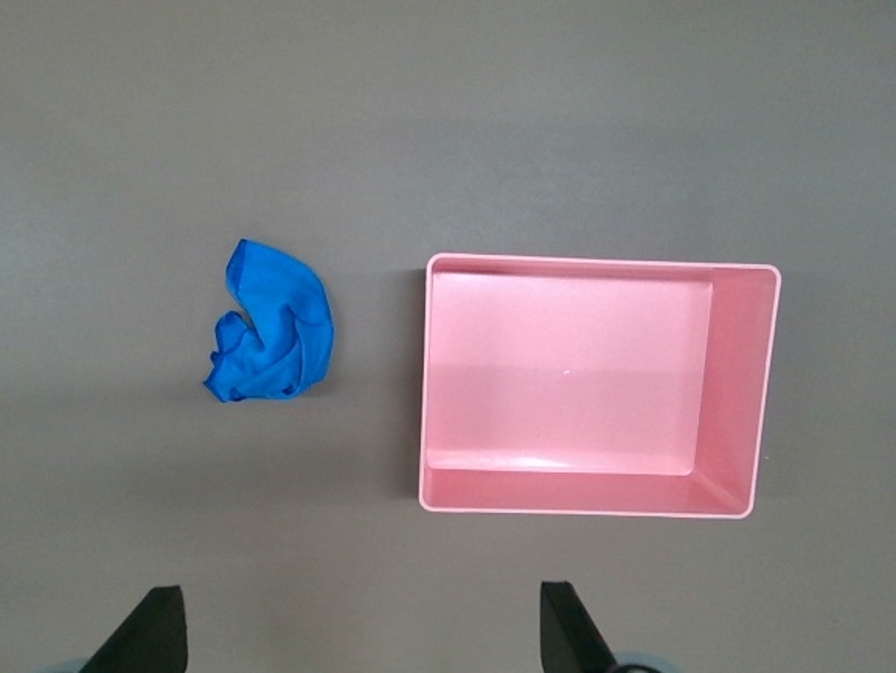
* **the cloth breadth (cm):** 12.2
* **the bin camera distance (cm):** 65.3
